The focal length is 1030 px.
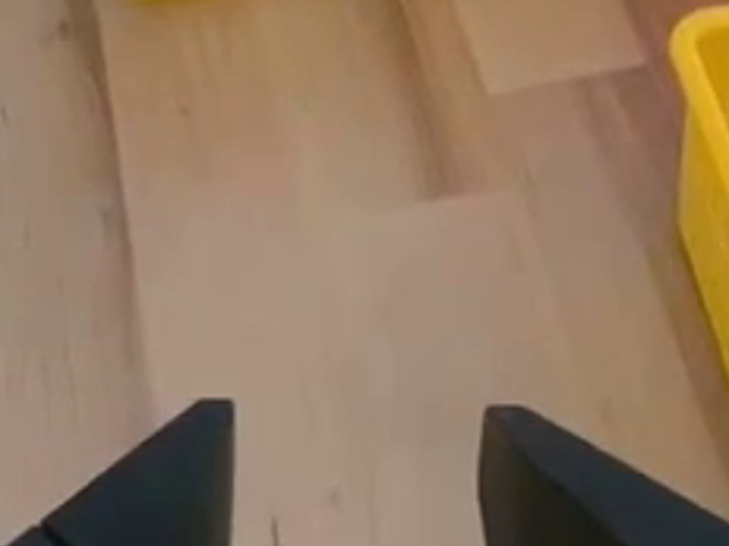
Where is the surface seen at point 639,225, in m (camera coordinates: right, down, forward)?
(0.062, -0.011, 0.240)

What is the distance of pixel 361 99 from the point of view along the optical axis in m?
0.26

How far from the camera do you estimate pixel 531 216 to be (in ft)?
0.79

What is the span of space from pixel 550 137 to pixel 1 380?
5.51 inches

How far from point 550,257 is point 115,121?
4.38 inches

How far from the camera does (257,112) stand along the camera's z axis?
0.26 metres

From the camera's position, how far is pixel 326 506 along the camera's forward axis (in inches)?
8.27

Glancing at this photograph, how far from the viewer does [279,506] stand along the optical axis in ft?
0.69

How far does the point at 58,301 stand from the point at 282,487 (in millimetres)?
68

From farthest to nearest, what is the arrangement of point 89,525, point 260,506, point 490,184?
point 490,184 > point 260,506 > point 89,525

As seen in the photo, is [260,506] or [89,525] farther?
[260,506]

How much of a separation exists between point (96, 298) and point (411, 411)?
0.08 m

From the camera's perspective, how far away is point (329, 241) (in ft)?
0.78

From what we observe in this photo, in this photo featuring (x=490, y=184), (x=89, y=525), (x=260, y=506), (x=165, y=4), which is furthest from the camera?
(x=165, y=4)

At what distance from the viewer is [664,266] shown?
235 millimetres

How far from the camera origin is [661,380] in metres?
0.22

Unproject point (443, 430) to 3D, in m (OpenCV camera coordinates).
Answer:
(0.016, 0.033, 0.218)

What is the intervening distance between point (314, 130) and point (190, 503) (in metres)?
0.18

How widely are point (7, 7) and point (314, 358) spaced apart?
0.436ft

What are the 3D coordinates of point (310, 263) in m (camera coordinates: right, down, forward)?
(-0.013, -0.002, 0.236)

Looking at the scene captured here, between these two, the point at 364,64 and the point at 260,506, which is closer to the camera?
the point at 260,506

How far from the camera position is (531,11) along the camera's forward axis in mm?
269
